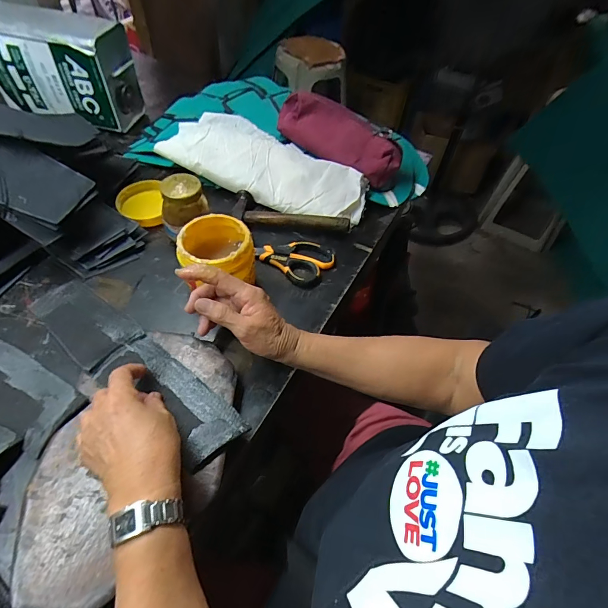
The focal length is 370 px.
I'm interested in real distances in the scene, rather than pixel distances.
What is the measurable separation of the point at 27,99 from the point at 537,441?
95.0 centimetres

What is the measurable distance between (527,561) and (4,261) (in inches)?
24.70

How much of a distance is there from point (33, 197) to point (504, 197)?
1.65 meters

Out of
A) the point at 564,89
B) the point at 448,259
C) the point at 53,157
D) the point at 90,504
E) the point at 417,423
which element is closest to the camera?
the point at 90,504

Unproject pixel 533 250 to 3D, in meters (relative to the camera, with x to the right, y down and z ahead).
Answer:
(1.007, -0.232, 1.625)

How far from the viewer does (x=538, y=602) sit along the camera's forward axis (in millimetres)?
157

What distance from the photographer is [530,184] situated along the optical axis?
1511 millimetres

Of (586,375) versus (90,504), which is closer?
(586,375)

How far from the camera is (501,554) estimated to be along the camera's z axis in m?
0.19

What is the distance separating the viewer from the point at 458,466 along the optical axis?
23.4 cm

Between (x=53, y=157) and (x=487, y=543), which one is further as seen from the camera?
(x=53, y=157)

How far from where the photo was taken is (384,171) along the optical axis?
2.045 ft

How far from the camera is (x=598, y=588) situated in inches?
5.52

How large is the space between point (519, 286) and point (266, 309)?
149.5 centimetres

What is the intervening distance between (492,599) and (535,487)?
0.06 metres

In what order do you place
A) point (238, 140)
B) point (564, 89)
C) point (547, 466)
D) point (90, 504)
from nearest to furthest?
1. point (547, 466)
2. point (90, 504)
3. point (238, 140)
4. point (564, 89)

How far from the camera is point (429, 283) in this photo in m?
1.53

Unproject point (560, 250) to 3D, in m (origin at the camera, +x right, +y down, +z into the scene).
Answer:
(1.104, -0.225, 1.590)

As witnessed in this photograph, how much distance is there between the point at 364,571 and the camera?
245 mm

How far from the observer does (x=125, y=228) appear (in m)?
0.54

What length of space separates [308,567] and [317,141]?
24.71 inches

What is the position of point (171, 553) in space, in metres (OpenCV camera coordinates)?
(-0.095, 0.180, 0.253)

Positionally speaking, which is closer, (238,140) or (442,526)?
(442,526)
